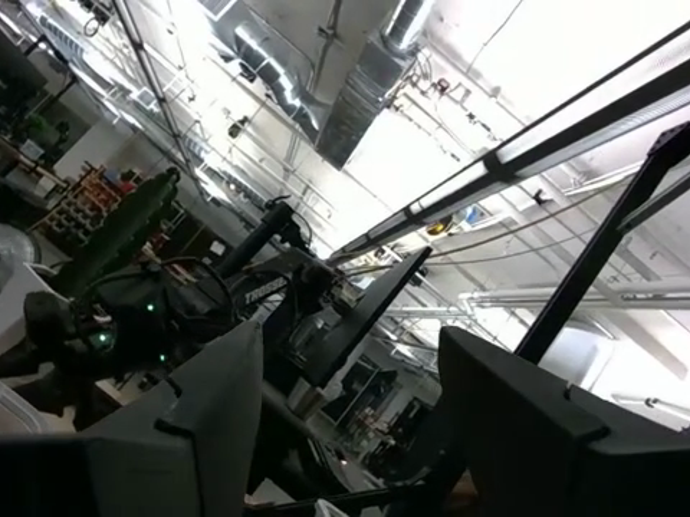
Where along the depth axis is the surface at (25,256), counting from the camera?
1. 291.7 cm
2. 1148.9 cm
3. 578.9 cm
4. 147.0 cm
1
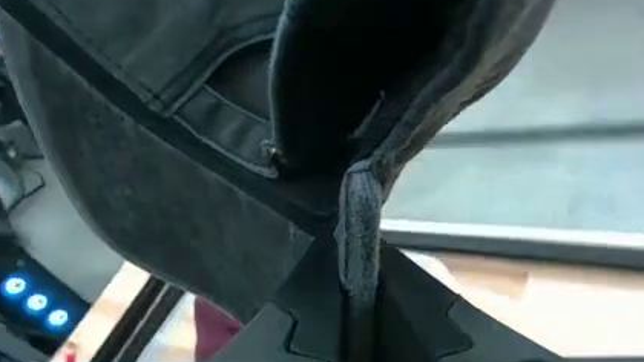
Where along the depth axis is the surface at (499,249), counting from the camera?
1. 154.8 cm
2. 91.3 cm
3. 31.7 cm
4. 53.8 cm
4
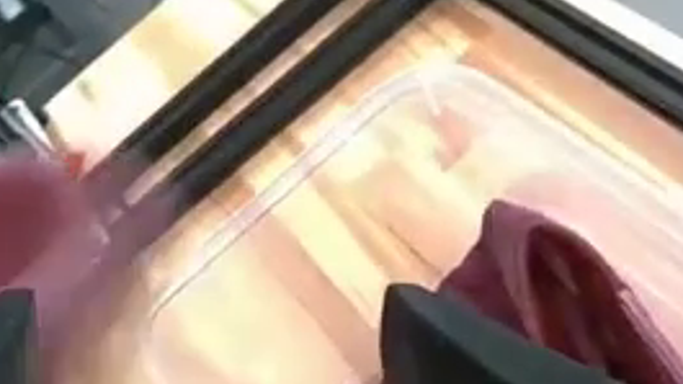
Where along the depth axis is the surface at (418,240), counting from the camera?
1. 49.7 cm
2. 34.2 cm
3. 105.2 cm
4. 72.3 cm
1
